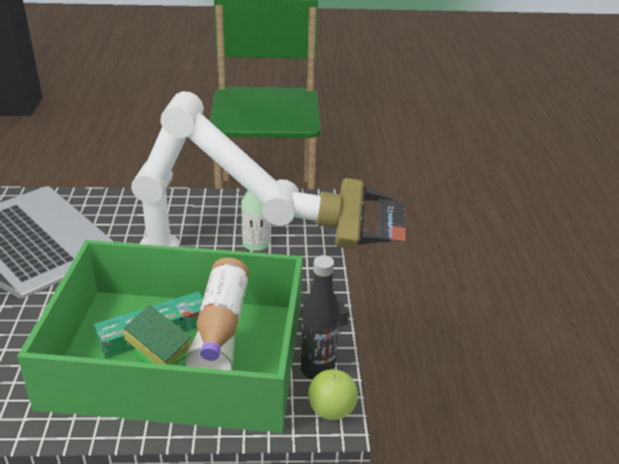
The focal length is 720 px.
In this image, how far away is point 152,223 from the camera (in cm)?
140.2

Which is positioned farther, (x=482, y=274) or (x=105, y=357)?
(x=482, y=274)

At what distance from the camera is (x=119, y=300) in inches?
53.35

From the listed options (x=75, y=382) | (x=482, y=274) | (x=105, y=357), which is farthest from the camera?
(x=482, y=274)

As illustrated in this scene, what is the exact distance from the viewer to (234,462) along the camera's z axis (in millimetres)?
1098

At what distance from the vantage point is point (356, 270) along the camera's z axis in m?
2.83

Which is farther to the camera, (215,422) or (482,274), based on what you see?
(482,274)

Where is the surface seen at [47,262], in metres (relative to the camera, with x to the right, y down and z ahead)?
(-0.521, 0.061, 1.425)

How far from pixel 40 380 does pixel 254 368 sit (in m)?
0.34

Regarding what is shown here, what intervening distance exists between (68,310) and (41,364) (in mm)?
170

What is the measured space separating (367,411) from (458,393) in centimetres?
31.4

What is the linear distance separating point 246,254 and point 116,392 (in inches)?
13.25

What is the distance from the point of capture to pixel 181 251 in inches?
51.09

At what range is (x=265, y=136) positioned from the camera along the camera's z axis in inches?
109.70

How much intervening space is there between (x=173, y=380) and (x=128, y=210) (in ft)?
2.10

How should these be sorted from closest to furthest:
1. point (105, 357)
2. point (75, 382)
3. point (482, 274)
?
point (75, 382)
point (105, 357)
point (482, 274)

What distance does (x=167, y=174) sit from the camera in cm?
134.8

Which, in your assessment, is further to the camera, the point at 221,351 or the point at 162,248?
the point at 162,248

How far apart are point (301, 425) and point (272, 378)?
0.13 metres

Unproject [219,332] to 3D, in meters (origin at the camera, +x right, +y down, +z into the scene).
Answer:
(-0.141, 0.156, 1.116)

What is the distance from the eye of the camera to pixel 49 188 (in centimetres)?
164.9

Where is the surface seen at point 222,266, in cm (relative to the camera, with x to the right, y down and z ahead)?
(-14.6, 5.8, 120.9)

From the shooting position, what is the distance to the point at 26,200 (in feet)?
5.27
